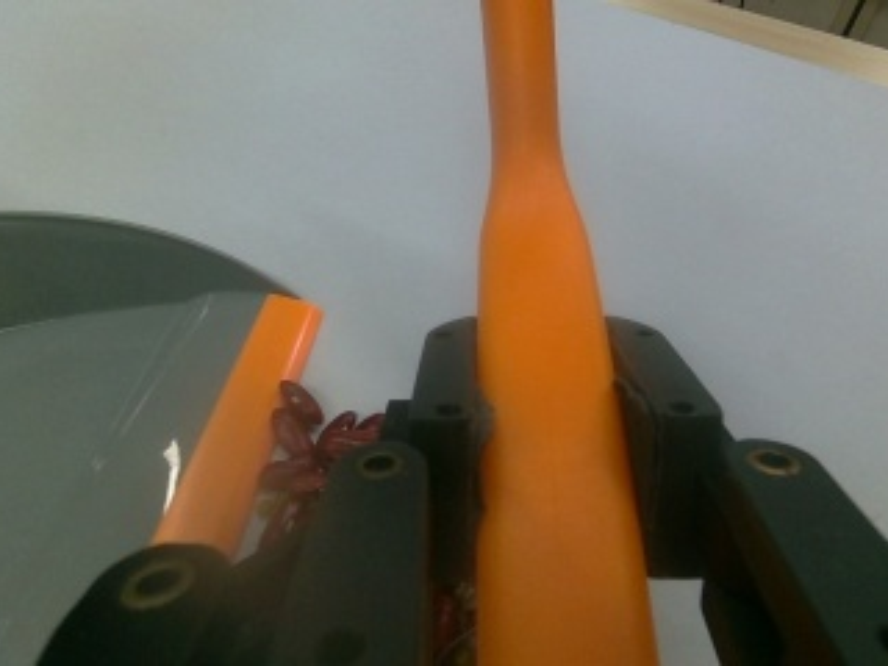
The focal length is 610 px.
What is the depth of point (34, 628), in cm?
12.8
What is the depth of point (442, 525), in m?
0.078
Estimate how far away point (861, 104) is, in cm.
28.5
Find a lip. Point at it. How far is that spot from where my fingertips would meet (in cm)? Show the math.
Where the fingertips would meet: at (532, 367), depth ≈ 11.2 cm
Lip: at (240, 417), depth ≈ 16.1 cm
Forward = object depth − fingertip depth = 16.1 − 11.2 = 4.9 cm
Right of the fingertips ≈ -7.4 cm
Down from the fingertips ≈ 1.6 cm
Total distance = √(forward² + right² + down²) = √(4.9² + (-7.4)² + 1.6²) = 9.0 cm
